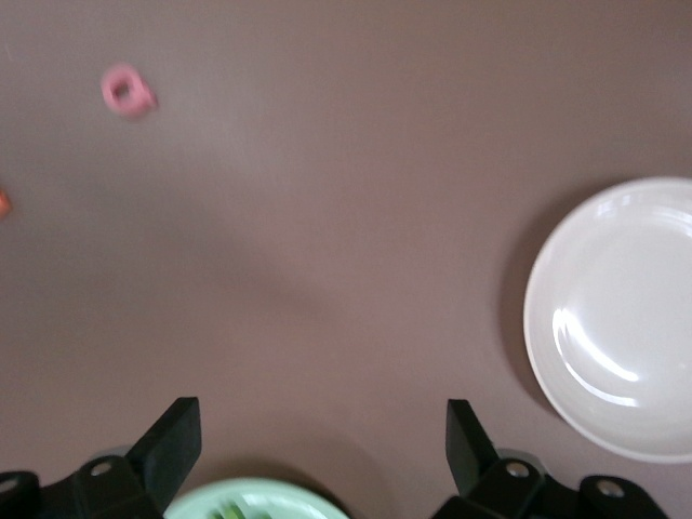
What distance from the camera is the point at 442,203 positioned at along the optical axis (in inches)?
12.58

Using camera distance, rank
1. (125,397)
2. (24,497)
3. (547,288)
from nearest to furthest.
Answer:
(24,497)
(547,288)
(125,397)

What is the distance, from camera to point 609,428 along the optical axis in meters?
0.303

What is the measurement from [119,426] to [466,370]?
273mm

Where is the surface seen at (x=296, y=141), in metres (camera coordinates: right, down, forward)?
(-0.041, -0.095, 0.323)

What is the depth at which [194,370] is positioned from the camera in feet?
1.063

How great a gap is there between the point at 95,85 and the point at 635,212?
424mm

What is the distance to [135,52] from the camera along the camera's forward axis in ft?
1.072

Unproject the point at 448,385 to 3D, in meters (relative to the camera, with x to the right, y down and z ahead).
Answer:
(0.075, 0.092, 0.319)

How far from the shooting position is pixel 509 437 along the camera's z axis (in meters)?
0.317

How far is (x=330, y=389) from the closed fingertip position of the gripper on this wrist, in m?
0.160

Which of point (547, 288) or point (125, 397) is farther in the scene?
point (125, 397)

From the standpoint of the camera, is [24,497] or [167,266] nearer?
[24,497]

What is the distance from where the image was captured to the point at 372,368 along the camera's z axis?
320 mm

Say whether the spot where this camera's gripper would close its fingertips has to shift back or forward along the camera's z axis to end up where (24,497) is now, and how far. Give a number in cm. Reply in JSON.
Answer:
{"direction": "back", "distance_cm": 6.9}

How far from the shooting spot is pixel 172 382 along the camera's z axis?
12.77 inches

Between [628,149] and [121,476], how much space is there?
1.216 feet

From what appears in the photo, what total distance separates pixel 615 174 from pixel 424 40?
0.586 ft

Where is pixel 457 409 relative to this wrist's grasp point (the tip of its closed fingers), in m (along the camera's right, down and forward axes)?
(0.047, -0.014, -0.025)

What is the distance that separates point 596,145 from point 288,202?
239 mm

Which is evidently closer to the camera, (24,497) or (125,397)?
(24,497)

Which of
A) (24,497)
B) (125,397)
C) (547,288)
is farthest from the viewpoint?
(125,397)

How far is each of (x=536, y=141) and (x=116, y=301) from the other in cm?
34.8

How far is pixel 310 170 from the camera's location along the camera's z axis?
0.322 metres

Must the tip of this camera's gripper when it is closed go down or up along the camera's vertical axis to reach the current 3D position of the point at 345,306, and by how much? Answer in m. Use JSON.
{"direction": "up", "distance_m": 0.030}

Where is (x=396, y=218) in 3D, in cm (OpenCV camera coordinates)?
(3.6, -3.4, 32.0)

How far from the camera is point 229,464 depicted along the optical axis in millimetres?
323
